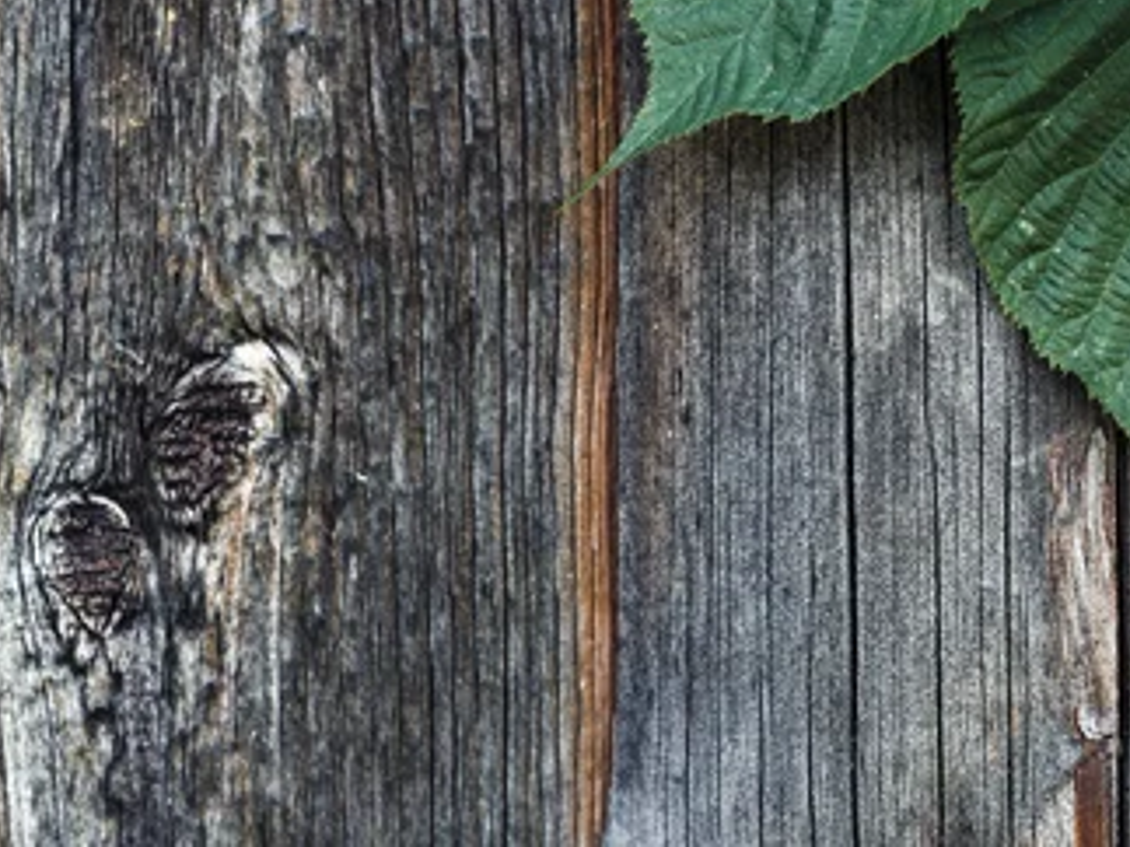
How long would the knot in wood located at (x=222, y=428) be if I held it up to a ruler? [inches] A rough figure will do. 1 inch
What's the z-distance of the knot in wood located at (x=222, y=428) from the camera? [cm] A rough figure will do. 35 centimeters
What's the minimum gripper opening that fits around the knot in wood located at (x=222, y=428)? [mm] 14 millimeters
